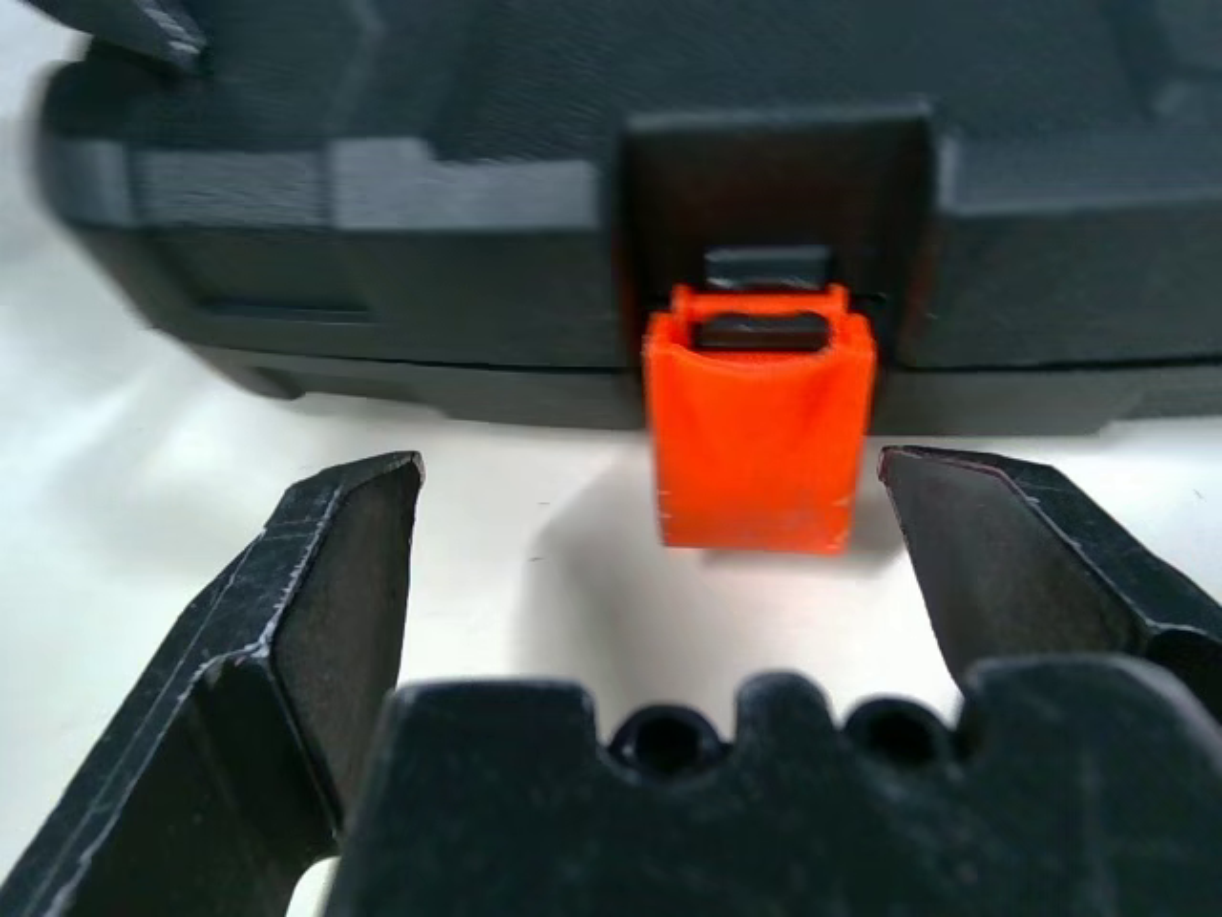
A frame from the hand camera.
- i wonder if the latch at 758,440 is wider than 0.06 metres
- No
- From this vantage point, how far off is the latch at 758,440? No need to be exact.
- 4 inches
